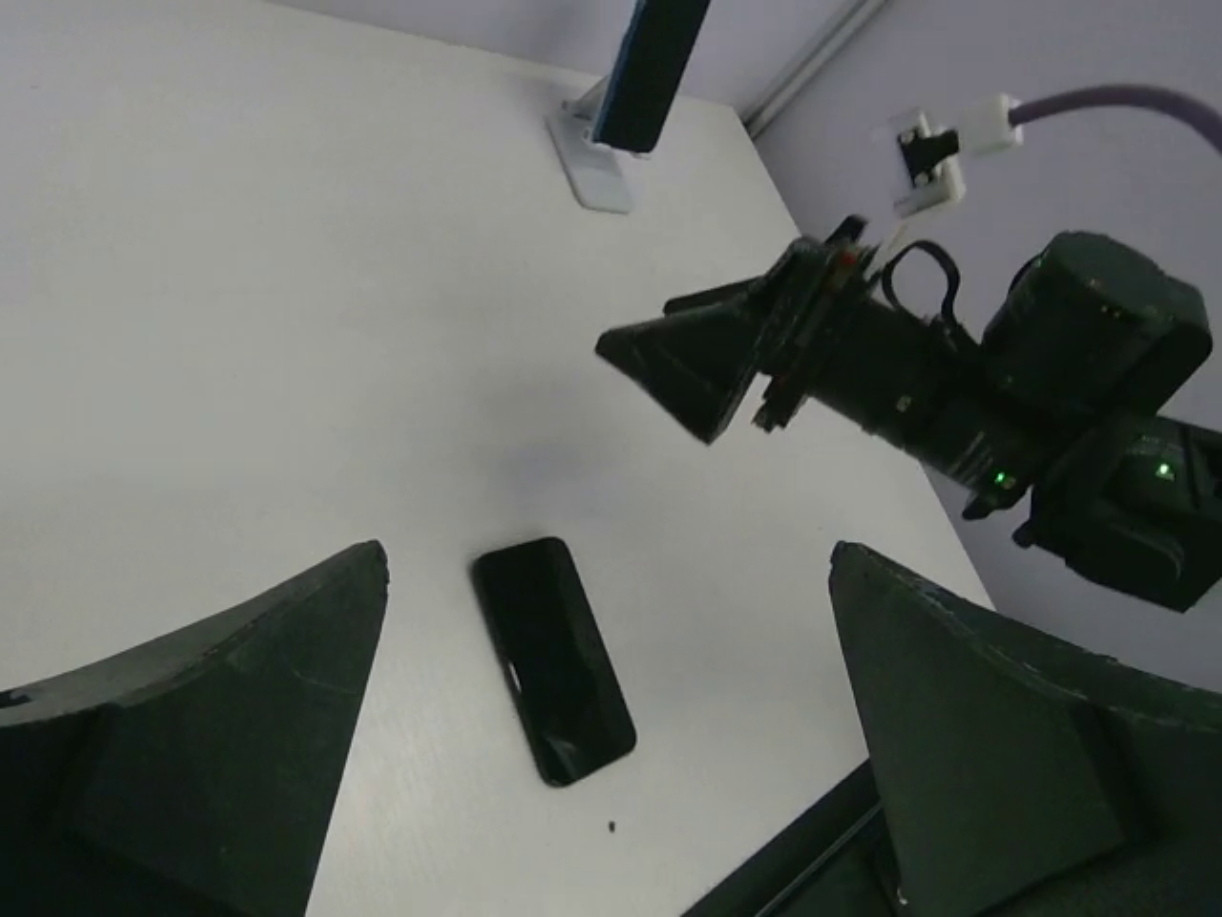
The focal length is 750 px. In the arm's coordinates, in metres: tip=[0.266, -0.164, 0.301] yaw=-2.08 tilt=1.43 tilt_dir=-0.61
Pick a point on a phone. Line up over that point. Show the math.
Phone: at (566, 692)
Going straight down, the gripper lands at: (272, 748)
Error right in the picture ≈ 0.160 m
Error up in the picture ≈ 0.047 m
Picture right, in the arm's axes = (cos(yaw), sin(yaw)) = (cos(-2.08), sin(-2.08)) = (-0.487, -0.873)
Picture up, in the arm's axes = (-sin(yaw), cos(yaw)) = (0.873, -0.487)
Move = error right × picture right + error up × picture up = 0.160 × (-0.487, -0.873) + 0.047 × (0.873, -0.487) = (-0.037, -0.163) m
Target = tip + move = (0.266, -0.164) + (-0.037, -0.163) = (0.229, -0.327) m
Distance to move = √((-0.037)² + (-0.163)²) = 0.167 m
Lined up already (within 0.02 m)? 0.167 ≥ 0.02, so no
